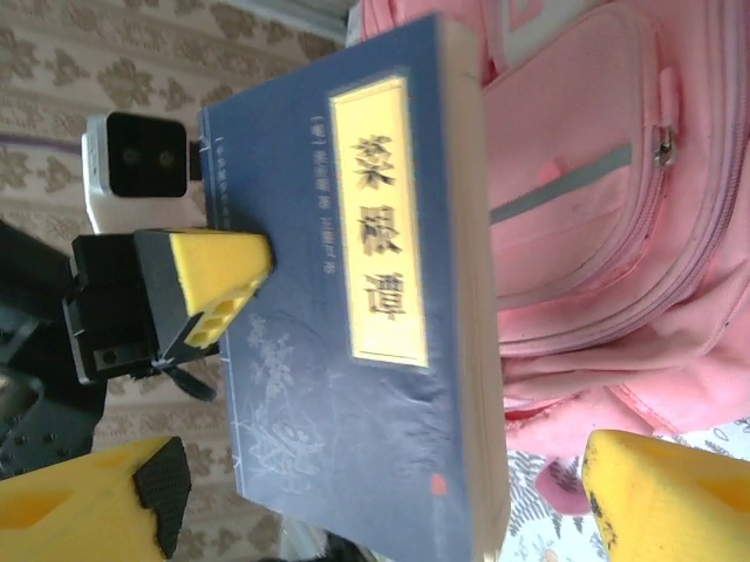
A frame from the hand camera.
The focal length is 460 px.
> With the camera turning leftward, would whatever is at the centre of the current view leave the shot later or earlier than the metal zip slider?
Later.
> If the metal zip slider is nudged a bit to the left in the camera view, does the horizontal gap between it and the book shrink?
Yes.
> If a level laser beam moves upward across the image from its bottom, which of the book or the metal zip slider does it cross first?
The book.
